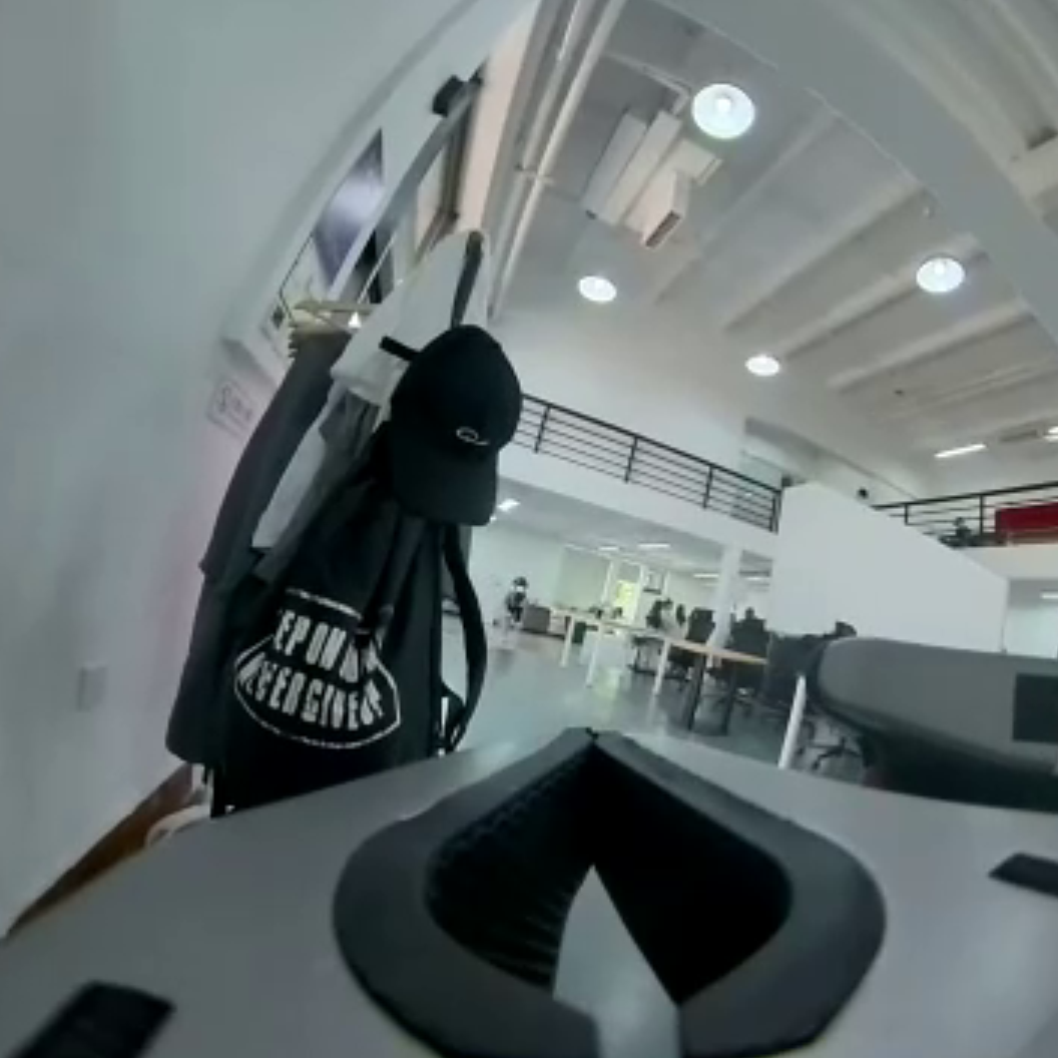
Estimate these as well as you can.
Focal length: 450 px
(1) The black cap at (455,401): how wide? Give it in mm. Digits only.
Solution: 150
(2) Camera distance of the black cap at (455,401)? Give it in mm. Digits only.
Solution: 533
